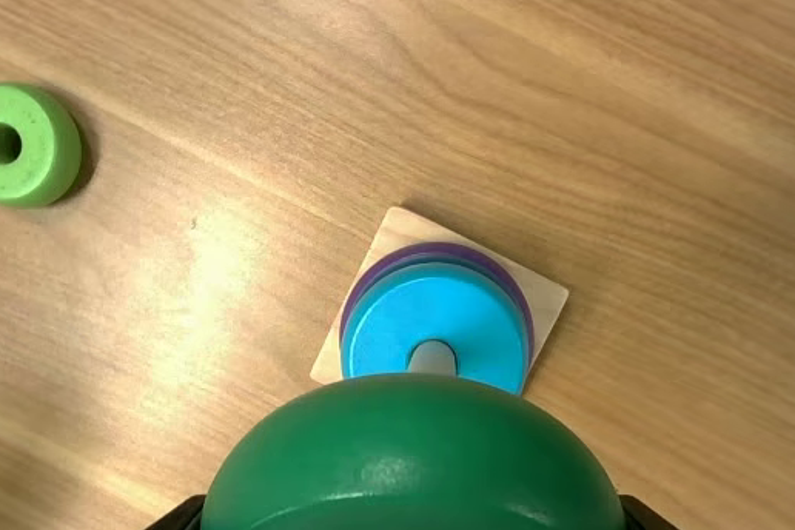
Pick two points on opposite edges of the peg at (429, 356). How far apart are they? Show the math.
Physical span ≈ 1.3 cm
Endpoints: (411, 354), (454, 359)
Apparent span = √((454 - 411)² + (359 - 354)²) = 43 px
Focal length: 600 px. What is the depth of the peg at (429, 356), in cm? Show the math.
Depth = focal length × physical span / apparent span = 600 × 1.3 / 43 = 18.1 cm
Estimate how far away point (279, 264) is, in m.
0.273
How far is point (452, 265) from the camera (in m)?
0.202
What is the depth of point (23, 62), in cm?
26.6
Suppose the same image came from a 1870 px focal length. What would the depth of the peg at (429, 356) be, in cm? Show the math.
Depth = focal length × physical span / apparent span = 1870 × 1.3 / 43 = 56.5 cm
